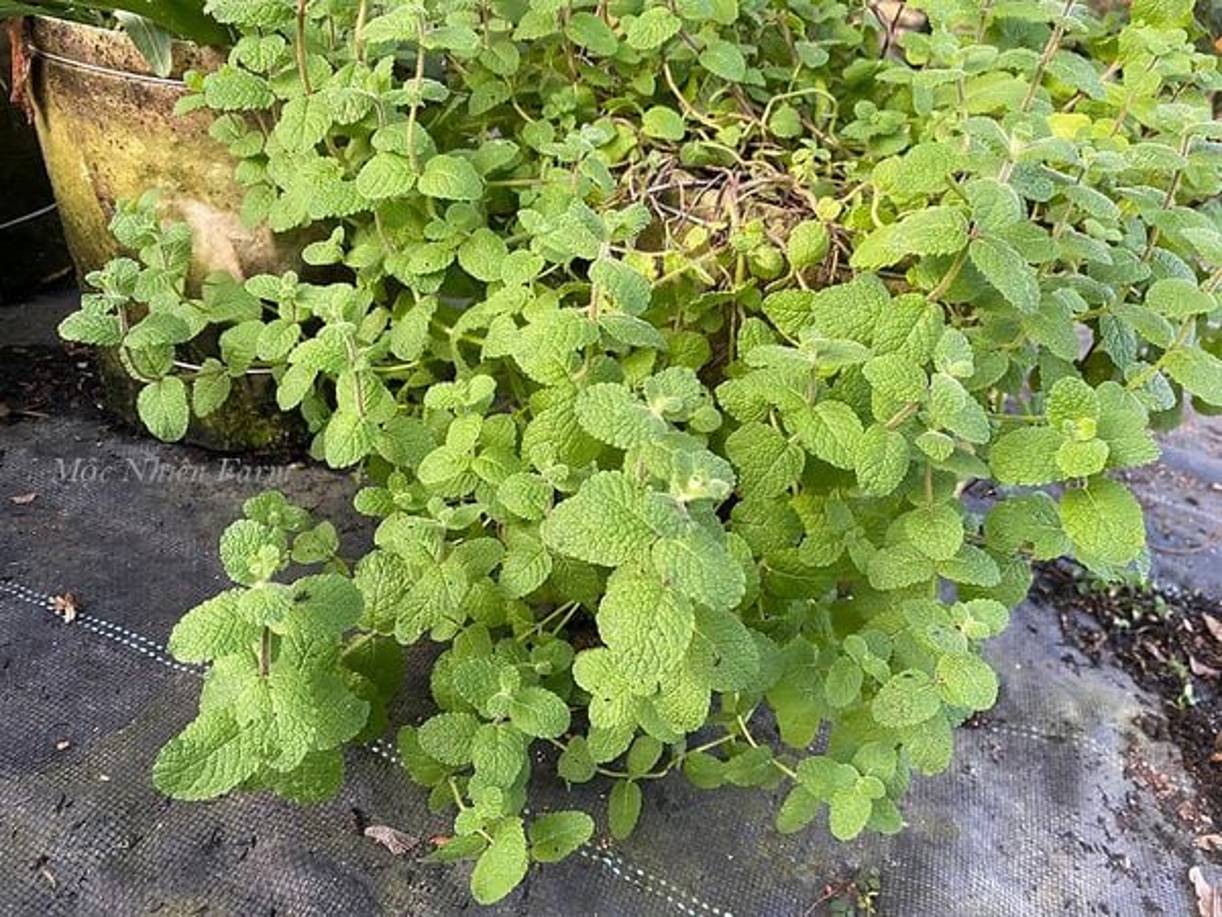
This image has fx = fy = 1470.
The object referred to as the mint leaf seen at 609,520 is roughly 2 inches long.
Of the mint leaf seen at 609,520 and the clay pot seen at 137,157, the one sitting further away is the clay pot.
